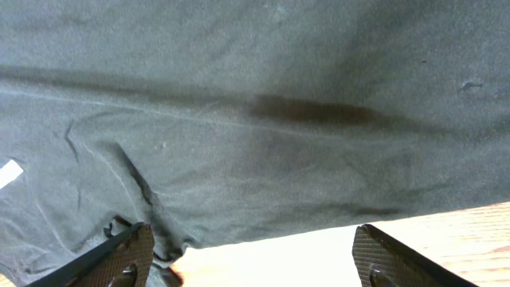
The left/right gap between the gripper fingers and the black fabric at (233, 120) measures 0.015 m to the left.
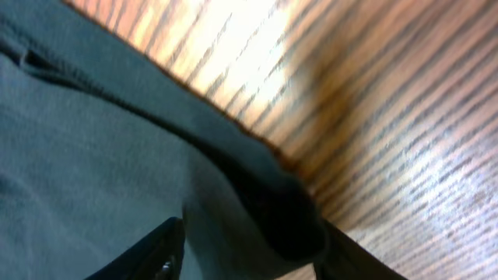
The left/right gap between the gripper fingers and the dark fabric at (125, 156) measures 0.049 m to the left.
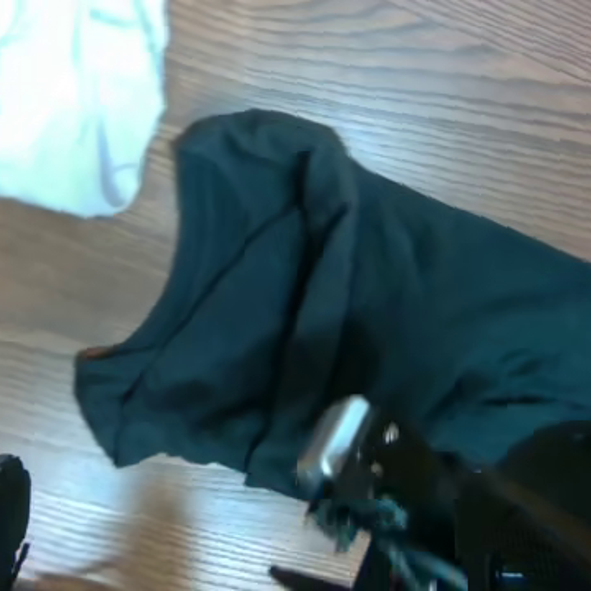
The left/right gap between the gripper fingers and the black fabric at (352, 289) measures 0.076 m to the right.
